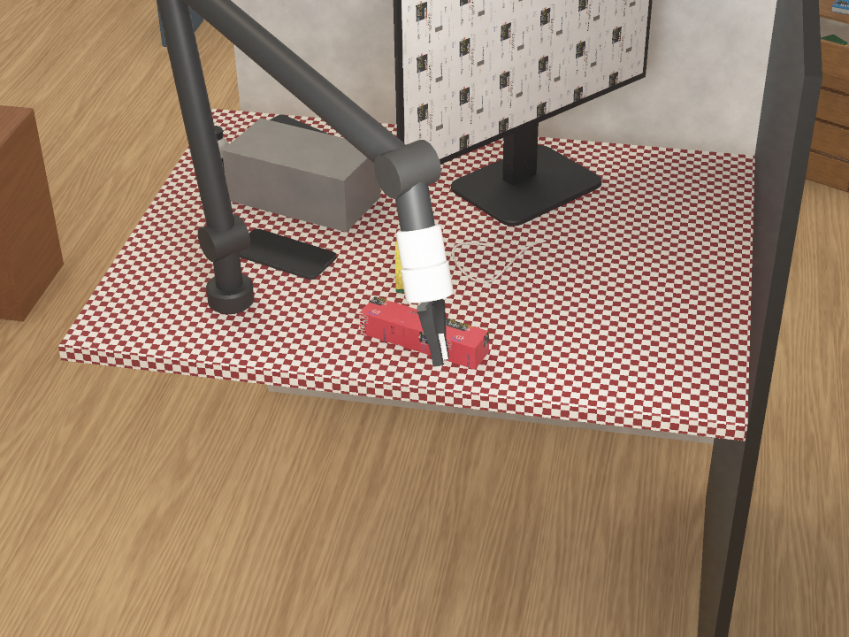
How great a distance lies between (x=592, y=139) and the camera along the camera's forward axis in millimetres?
2785

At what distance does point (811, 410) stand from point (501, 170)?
3.824 feet

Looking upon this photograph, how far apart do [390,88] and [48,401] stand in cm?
114.2

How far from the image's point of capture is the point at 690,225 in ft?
7.738

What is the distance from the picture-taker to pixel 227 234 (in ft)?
6.914

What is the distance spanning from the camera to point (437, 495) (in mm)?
3053

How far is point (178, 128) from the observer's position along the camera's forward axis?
4.332m

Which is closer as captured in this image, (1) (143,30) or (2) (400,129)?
(2) (400,129)

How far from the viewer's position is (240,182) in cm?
239.7

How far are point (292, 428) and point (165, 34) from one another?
4.604 ft

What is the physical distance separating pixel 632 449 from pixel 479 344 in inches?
47.20

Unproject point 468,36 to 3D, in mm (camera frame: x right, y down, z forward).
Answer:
(67, -428, 2197)

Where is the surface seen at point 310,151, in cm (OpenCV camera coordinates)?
(-18.6, -27.3, 236.8)

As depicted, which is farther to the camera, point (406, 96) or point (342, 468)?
point (342, 468)

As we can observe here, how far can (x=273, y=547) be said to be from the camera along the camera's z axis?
2.938 m

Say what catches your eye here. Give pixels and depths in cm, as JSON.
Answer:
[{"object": "box", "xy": [300, 174], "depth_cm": 232.8}]

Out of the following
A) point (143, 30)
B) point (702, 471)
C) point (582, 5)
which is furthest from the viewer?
point (143, 30)

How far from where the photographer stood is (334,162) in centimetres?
233.9
